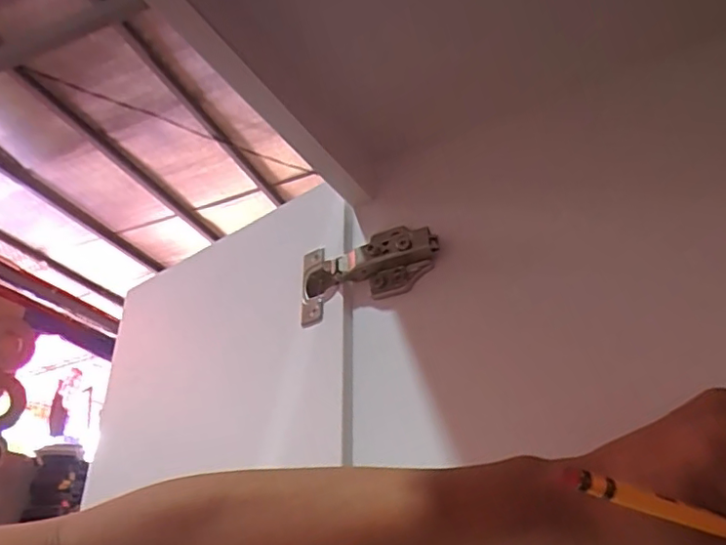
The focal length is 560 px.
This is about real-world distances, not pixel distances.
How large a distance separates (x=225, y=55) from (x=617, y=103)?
0.287 m

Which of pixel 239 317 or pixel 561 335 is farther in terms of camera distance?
pixel 239 317

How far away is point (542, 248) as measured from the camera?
50.6 centimetres

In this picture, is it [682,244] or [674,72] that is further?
[682,244]

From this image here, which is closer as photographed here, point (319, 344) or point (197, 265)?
point (197, 265)

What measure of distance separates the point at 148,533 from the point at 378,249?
22.3 cm

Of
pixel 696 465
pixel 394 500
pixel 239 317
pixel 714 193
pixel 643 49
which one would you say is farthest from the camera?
pixel 239 317

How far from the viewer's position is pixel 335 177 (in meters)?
0.456

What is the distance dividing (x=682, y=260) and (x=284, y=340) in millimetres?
446

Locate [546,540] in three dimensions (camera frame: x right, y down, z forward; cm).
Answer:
(7.9, 11.5, 24.1)

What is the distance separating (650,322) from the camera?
551 millimetres

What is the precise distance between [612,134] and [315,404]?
512 millimetres

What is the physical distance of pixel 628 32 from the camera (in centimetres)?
39.2

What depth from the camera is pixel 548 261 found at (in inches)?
20.29

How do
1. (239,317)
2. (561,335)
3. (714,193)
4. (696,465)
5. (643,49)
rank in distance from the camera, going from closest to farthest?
(696,465) → (643,49) → (714,193) → (561,335) → (239,317)

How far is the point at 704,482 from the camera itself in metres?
0.204

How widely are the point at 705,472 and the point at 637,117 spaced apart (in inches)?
12.30

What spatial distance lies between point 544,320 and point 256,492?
0.373 metres

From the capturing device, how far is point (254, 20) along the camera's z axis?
39.2 centimetres

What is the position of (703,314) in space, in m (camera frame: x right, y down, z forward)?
(0.326, 0.041, 0.539)

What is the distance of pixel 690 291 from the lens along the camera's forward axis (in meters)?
0.530

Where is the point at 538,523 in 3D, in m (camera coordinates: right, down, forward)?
(0.074, 0.106, 0.238)

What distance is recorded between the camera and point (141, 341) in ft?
2.313
